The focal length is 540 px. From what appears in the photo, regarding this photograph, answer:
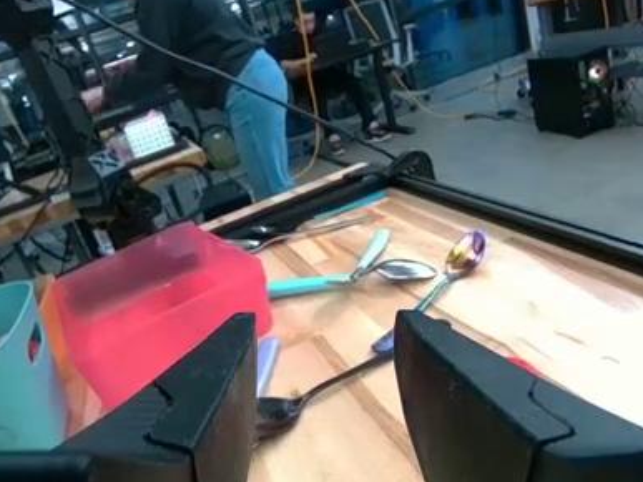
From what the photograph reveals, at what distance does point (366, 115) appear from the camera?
4981 mm

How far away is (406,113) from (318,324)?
16.710 feet

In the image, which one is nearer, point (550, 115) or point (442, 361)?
point (442, 361)

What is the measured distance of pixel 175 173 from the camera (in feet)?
5.826

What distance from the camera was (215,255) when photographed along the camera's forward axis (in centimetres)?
62.5

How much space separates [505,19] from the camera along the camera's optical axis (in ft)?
17.053

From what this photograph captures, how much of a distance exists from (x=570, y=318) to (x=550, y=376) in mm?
69

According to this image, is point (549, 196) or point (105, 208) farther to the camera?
point (549, 196)

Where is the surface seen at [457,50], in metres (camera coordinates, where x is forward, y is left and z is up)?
(5.266, -1.283, 1.806)

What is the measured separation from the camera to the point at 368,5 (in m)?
4.616

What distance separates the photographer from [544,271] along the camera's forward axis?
47.7cm

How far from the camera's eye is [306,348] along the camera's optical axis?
0.469 metres

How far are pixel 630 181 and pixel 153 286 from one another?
2.633 meters

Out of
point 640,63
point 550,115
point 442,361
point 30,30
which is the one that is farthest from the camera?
point 550,115

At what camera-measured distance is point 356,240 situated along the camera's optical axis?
2.154 ft

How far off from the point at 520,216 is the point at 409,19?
5.012m

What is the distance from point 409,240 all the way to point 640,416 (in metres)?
0.328

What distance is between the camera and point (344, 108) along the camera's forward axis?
5002mm

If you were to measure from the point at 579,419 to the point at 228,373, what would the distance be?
46 mm

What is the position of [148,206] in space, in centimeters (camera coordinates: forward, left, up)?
(70.6, 23.0, 4.5)

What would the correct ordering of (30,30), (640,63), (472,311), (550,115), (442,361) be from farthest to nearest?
1. (550,115)
2. (640,63)
3. (30,30)
4. (472,311)
5. (442,361)

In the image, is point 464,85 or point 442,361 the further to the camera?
point 464,85

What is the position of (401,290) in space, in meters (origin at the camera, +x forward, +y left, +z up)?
(0.518, -0.074, -0.046)
